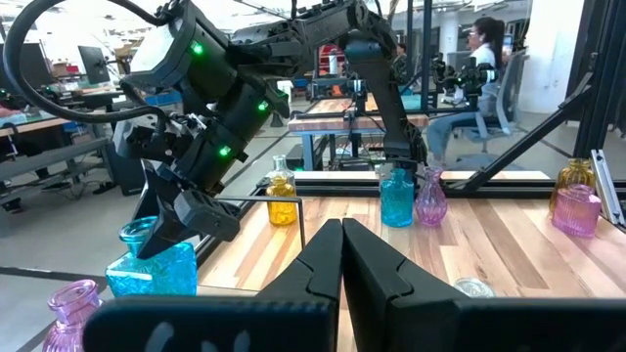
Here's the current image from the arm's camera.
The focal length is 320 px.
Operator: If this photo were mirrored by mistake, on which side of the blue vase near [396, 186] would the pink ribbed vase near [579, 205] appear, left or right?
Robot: left
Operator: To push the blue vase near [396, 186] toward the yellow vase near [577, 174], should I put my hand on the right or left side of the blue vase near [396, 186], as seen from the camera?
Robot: left
